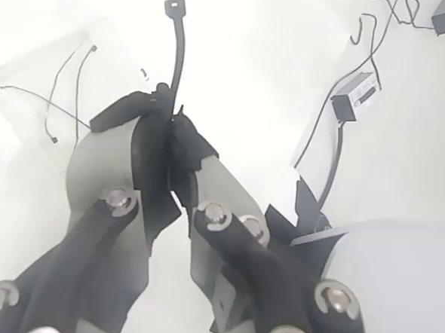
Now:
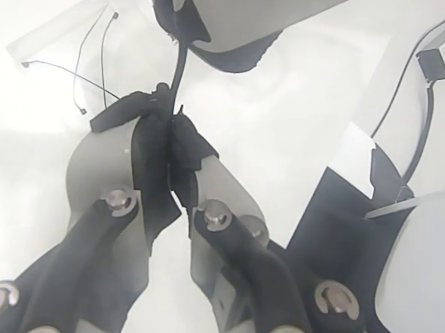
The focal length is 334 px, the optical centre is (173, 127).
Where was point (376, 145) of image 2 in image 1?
[300, 177]
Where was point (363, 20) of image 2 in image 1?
[304, 72]
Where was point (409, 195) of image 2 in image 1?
[326, 224]
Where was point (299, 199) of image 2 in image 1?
hidden
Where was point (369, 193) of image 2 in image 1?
[294, 222]
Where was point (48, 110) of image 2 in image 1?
[18, 137]
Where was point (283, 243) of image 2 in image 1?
hidden
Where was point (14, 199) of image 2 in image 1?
out of view
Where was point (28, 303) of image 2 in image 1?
on the gripper
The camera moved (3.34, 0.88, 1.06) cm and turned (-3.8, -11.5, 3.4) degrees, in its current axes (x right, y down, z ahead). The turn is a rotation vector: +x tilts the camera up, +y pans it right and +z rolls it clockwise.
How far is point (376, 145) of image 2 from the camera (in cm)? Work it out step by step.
In image 1: (300, 177)
Lens distortion: small
Without the rotation = (300, 177) rotated by (3.8, 11.5, -3.4) degrees = (385, 148)
Shift in x = 385 - 376 = 9 px, too small to triangulate
Depth by eye ~ 81.0 cm
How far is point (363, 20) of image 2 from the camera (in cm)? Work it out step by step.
In image 1: (304, 72)
Lens distortion: small
Without the rotation = (304, 72) rotated by (3.8, 11.5, -3.4) degrees = (387, 31)
Shift in x = 387 - 363 = 24 px
Pixels from centre = 387 - 173 = 214 px
Depth = (focal length * move right - pixels from centre * move ahead) / shift = (334 * 3.34 - 214 * 1.06) / 24 = (1115.56 - 226.84) / 24 = 888.72 / 24 = 37.0 cm
